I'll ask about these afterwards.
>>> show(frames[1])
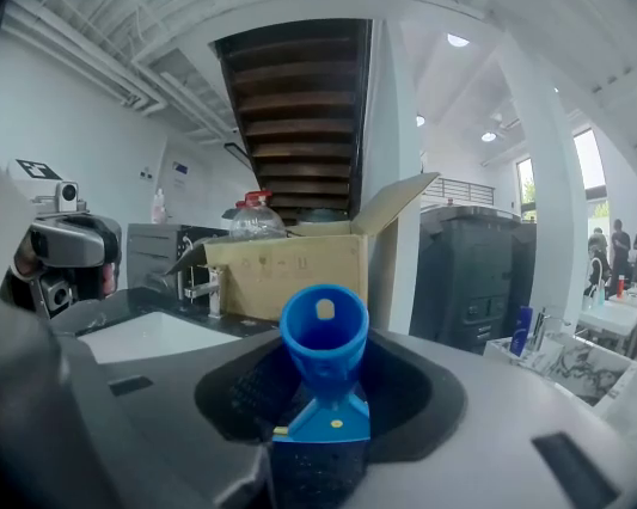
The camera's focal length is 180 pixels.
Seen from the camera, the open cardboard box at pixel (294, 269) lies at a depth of 0.5m.
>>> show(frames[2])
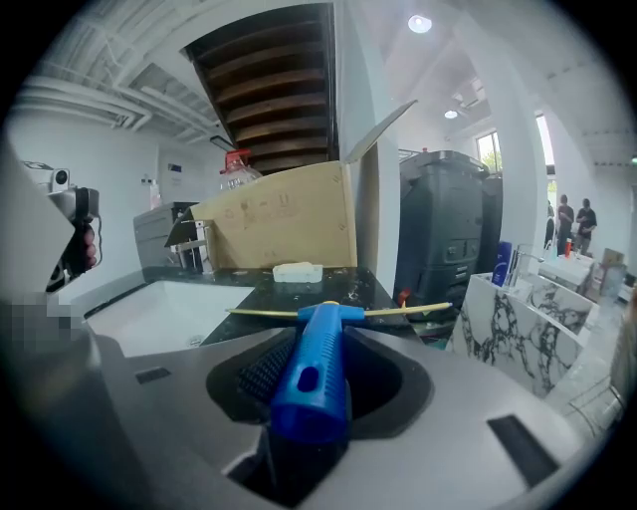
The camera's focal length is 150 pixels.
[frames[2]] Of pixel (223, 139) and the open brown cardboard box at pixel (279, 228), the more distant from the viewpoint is pixel (223, 139).
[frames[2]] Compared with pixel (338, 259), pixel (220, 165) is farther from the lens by 2.3m.
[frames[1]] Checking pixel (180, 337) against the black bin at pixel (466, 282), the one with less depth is pixel (180, 337).
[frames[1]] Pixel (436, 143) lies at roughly 4.7m from the camera.
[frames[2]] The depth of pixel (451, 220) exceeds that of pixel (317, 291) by 0.3m.
